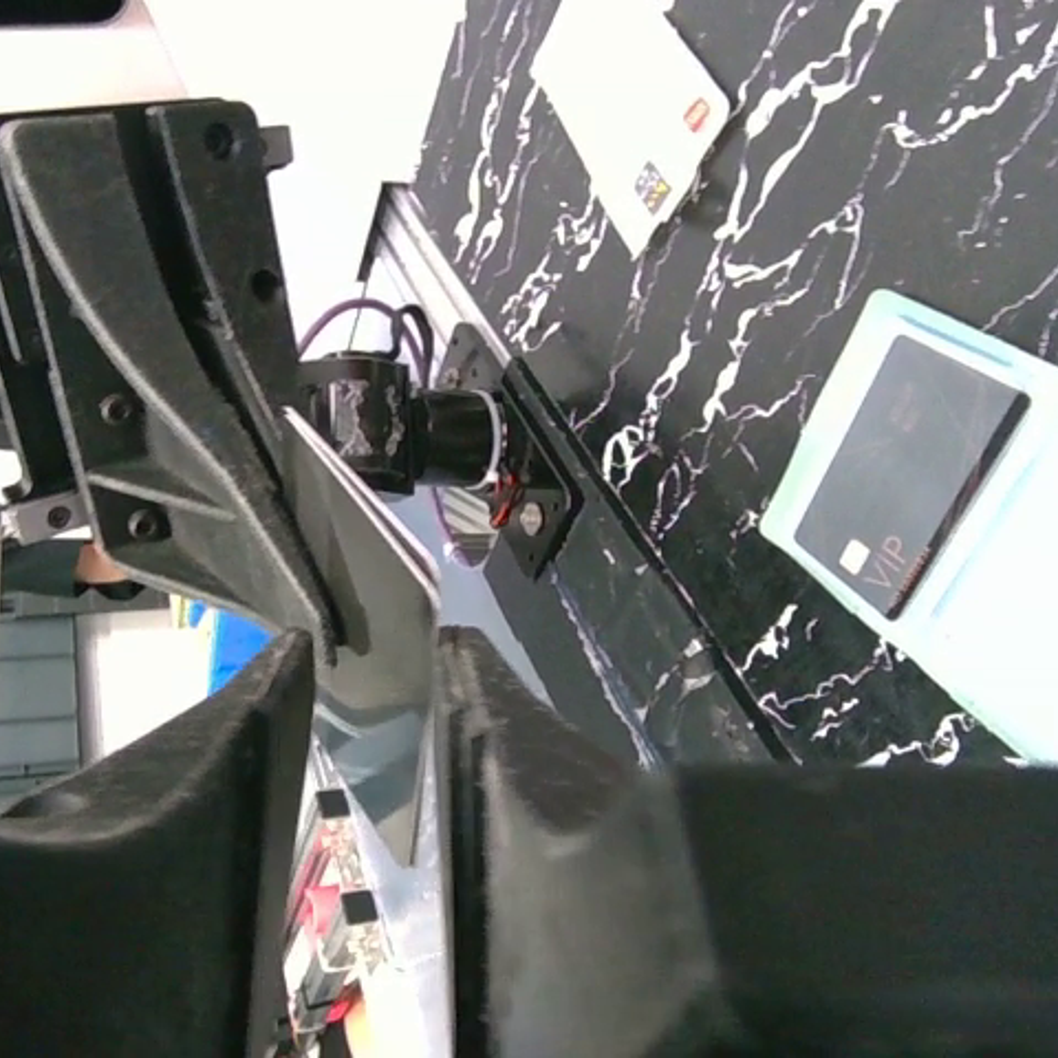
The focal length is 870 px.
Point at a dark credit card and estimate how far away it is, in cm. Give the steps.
Position in the image: (931, 428)
Endpoints: (839, 577), (965, 367)
Size in pixels = sqrt((965 - 839)^2 + (577 - 367)^2) = 245 px
Actual size ≈ 8.2 cm
Distance = focal length * actual size / size in pixels = 870 * 8.2 / 245 = 29.1 cm
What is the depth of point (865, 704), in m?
0.317
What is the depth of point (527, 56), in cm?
54.0
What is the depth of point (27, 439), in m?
0.209
